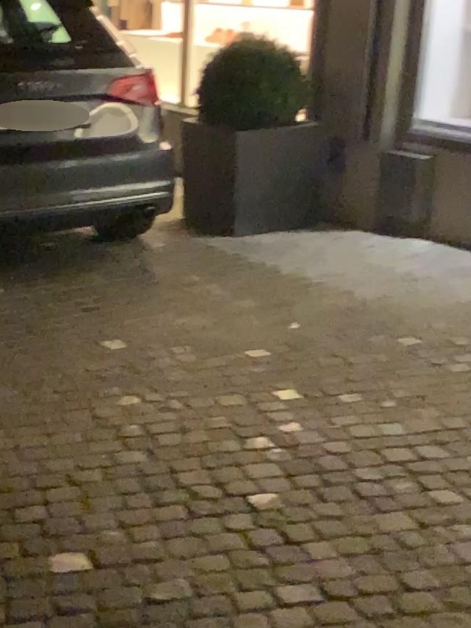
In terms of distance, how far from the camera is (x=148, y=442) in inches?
137

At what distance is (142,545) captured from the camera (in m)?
2.84

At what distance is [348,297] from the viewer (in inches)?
197

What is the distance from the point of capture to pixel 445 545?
2867mm

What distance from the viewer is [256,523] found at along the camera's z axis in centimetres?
296

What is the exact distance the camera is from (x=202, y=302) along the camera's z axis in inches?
193

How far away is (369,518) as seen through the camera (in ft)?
9.85
